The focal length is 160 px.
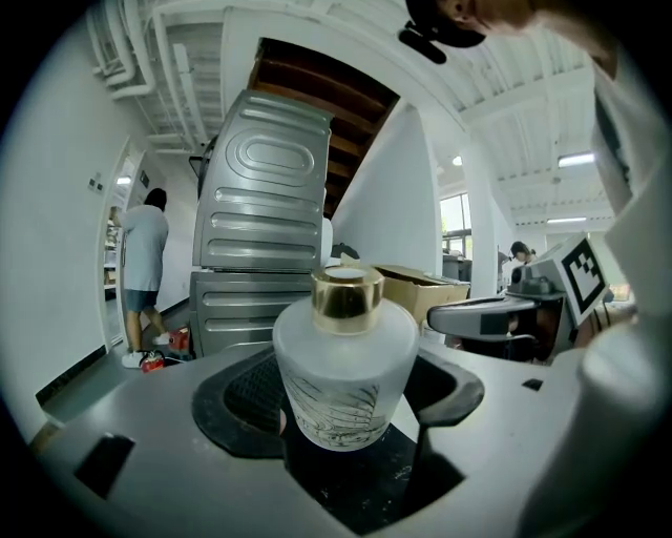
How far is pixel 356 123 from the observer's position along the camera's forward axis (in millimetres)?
1181

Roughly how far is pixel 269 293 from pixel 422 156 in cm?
140.8

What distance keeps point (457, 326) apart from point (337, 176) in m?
1.873

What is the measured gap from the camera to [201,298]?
0.419 metres

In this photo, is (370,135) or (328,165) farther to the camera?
(328,165)

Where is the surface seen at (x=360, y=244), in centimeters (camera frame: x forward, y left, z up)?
(169.0, -23.6, 24.5)

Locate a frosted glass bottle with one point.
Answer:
[343,368]

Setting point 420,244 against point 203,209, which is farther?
point 420,244

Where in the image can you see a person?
(140,274)

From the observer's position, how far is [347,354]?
5.9 cm

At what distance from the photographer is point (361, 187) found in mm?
1689

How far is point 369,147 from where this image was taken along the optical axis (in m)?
1.391

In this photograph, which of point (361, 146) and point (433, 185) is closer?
point (433, 185)

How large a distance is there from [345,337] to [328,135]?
86.4 centimetres

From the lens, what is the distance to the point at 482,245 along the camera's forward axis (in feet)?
4.140

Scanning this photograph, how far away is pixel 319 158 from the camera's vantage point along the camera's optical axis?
609mm

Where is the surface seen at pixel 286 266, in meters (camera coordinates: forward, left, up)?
(0.562, 0.193, 0.002)

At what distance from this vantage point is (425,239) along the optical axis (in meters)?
1.035

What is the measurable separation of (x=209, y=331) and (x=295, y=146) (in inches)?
30.66
